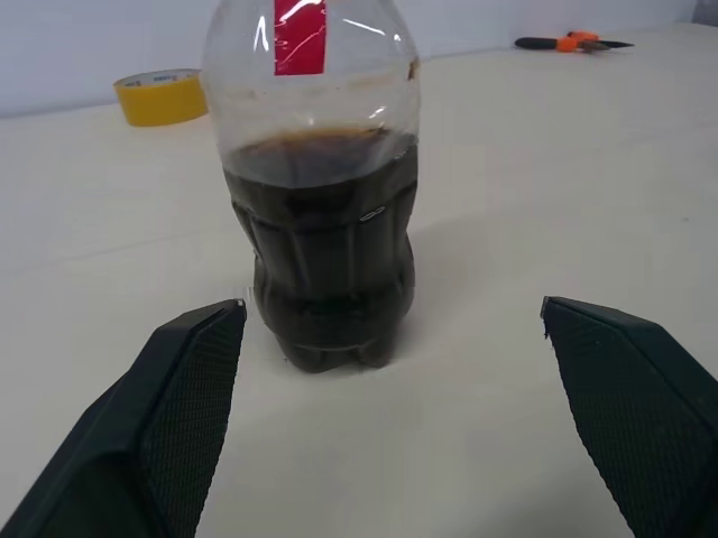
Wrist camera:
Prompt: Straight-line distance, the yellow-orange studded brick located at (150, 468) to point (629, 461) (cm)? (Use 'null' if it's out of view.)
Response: null

Prompt: If you stretched a string from point (592, 358) straight to point (410, 379), how long would it be (cm)?
Response: about 9.7 cm

Prompt: Where in the image can you see the bottle? (Use 'null' if it's out of view.)
Response: (321, 191)

